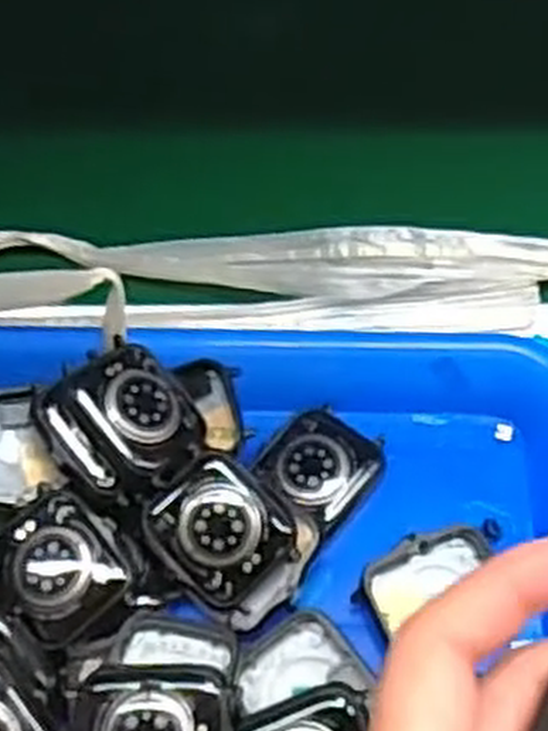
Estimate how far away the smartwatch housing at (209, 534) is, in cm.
33.2
